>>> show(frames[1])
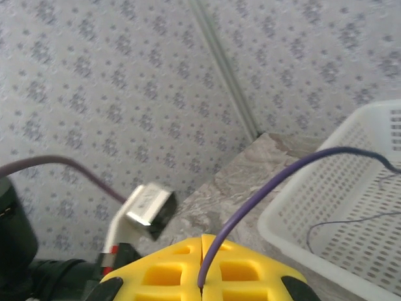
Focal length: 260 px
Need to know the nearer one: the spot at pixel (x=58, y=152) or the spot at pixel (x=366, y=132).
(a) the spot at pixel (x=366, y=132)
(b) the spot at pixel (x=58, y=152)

a

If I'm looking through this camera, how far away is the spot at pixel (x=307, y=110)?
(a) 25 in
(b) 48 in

a

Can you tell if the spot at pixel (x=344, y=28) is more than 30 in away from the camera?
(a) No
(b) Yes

a

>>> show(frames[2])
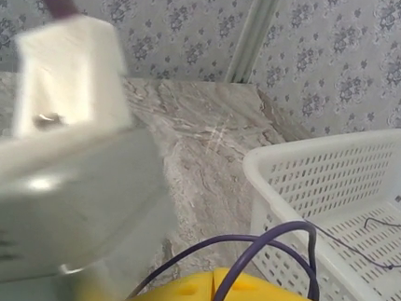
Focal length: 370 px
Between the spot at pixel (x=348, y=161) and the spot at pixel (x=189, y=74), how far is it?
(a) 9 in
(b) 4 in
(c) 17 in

c

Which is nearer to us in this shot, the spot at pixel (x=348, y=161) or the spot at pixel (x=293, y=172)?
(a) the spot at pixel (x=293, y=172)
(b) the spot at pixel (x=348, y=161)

a

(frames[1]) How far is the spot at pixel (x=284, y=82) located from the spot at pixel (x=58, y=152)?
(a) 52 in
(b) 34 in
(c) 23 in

c

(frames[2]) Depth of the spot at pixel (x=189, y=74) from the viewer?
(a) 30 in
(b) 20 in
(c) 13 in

a

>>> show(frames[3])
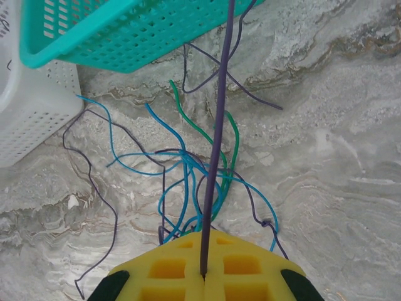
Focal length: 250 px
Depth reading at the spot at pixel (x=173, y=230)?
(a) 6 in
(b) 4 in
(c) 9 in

c

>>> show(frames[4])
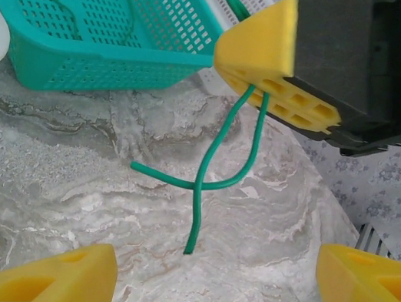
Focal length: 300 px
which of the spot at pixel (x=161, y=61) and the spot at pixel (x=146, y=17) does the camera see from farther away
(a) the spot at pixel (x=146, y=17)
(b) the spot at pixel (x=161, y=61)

a

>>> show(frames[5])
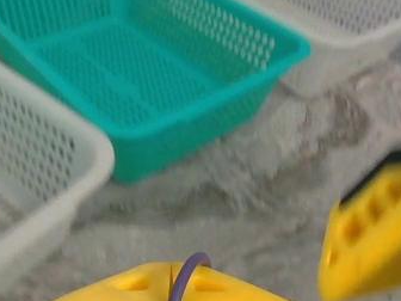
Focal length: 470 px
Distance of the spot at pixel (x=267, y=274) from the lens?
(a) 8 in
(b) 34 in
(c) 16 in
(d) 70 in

c

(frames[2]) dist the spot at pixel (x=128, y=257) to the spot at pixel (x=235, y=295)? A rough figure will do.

1 in

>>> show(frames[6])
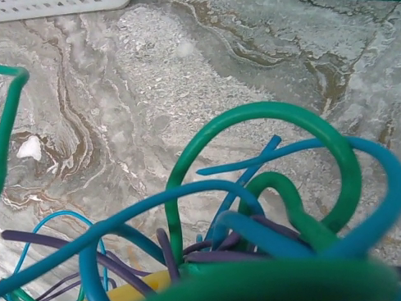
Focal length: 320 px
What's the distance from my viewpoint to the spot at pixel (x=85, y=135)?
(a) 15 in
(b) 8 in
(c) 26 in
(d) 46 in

b

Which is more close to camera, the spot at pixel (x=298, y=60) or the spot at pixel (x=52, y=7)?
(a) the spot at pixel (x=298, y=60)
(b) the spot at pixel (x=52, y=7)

a

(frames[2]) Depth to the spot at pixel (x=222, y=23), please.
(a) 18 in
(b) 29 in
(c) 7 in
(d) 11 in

b

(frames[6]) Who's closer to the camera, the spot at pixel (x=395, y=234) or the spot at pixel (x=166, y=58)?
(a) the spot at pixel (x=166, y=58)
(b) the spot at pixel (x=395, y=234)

b

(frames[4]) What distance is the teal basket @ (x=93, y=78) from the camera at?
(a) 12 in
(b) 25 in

a

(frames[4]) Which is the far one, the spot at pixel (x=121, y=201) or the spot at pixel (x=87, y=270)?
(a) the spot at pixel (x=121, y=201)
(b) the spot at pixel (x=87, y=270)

a

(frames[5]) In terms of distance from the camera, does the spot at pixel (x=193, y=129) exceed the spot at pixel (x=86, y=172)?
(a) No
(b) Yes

b

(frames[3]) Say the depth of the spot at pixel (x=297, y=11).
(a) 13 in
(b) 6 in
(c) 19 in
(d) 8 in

d

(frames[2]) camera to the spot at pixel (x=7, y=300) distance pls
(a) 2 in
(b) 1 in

a

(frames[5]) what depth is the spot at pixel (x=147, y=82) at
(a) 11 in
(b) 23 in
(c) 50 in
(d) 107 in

b

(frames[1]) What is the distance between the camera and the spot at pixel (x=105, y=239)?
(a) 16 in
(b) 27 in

b

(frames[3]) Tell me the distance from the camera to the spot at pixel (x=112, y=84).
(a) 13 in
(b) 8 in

a

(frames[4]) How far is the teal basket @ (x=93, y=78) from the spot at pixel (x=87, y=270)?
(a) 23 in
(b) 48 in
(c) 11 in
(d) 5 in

c

